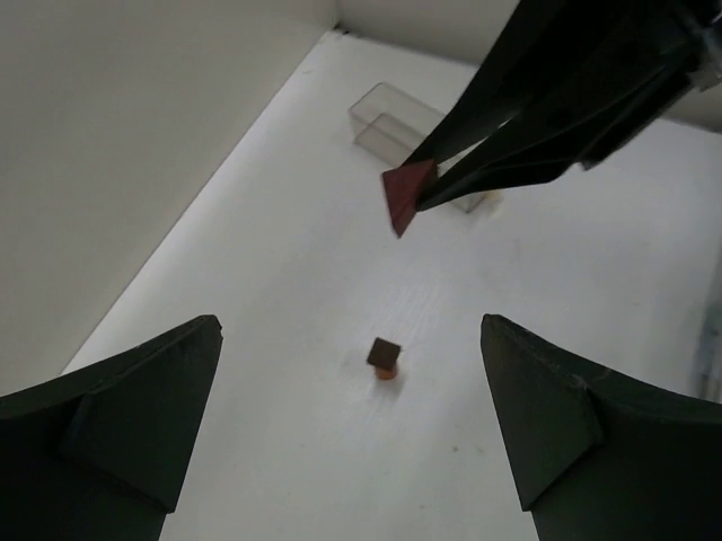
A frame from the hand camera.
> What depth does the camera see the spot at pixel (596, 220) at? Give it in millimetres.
approximately 598 mm
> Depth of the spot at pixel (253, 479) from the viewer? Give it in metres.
approximately 0.496 m
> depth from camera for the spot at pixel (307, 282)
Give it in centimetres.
approximately 59.7 cm
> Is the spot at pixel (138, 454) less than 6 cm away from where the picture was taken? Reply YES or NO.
NO
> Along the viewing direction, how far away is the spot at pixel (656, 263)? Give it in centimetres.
approximately 56.3 cm
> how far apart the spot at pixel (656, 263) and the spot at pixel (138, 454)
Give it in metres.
approximately 0.633 m
